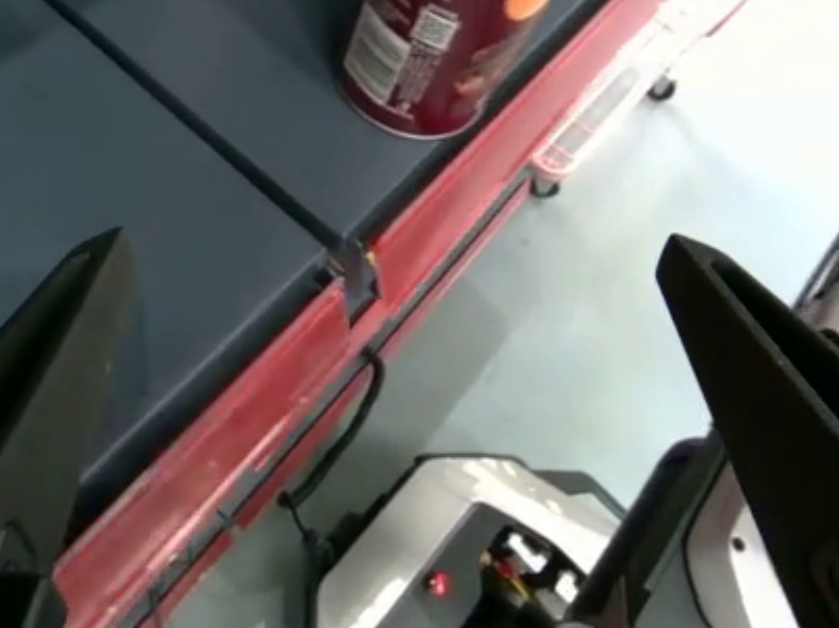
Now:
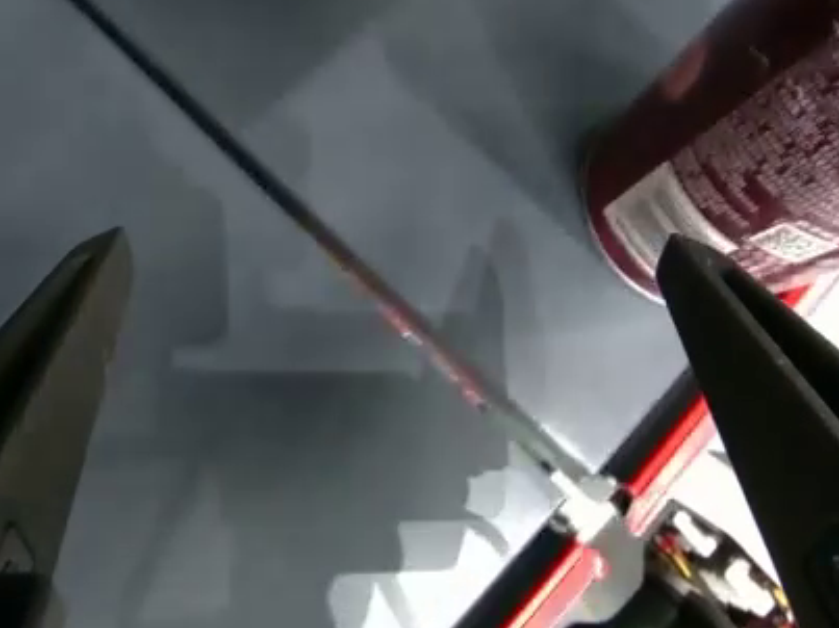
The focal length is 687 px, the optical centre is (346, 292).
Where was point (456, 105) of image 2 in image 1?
[245, 4]
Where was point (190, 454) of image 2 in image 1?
[33, 209]
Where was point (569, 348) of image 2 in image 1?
[325, 154]
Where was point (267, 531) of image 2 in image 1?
hidden
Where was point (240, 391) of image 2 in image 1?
[76, 170]
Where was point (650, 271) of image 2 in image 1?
[374, 94]
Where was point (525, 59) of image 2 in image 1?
out of view
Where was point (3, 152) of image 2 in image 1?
out of view
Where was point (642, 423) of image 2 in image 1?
[377, 203]
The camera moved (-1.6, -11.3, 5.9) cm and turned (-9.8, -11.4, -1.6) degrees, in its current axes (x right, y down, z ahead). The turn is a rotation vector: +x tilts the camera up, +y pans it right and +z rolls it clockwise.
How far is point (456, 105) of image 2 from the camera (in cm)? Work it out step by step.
Match in image 1: (245, 4)
Lens distortion: small
With the camera's turn undone = (245, 4) rotated by (9.8, 11.4, 1.6) degrees = (390, -144)
Parallax in y = -144 - 105 = -249 px
Pixels from centre = -144 - 292 = -436 px
Depth = (focal length * move down - pixels from centre * move ahead) / parallax = (687 * (-11.3) - (-436) * 5.9) / (-249) = (-7763.1 - (-2572.4)) / (-249) = -5190.7 / (-249) = 20.8 cm
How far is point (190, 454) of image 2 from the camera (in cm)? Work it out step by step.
Match in image 1: (33, 209)
Lens distortion: small
With the camera's turn undone = (33, 209) rotated by (9.8, 11.4, 1.6) degrees = (182, 89)
Parallax in y = 89 - 454 = -365 px
Pixels from centre = 89 - 292 = -203 px
Depth = (focal length * move down - pixels from centre * move ahead) / parallax = (687 * (-11.3) - (-203) * 5.9) / (-365) = (-7763.1 - (-1197.7)) / (-365) = -6565.4 / (-365) = 18.0 cm
